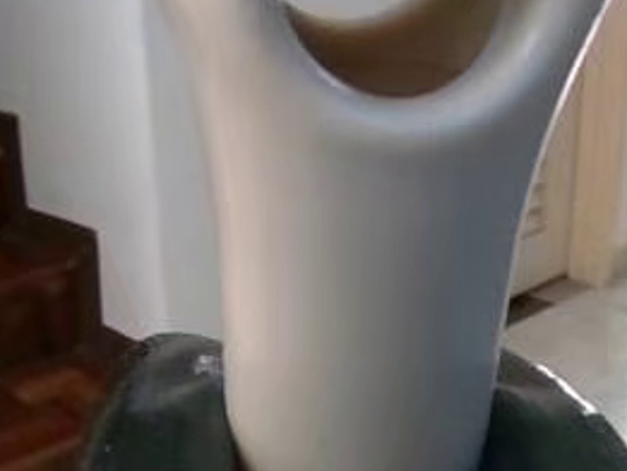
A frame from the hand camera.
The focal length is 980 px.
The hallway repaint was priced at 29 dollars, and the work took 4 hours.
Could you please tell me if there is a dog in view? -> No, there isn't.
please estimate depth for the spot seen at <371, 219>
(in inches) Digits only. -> 2.4
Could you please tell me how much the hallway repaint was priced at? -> 29 dollars
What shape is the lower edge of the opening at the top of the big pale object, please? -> Curved, like a U
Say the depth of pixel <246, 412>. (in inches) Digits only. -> 2.8
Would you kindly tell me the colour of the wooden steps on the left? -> Dark reddish-brown
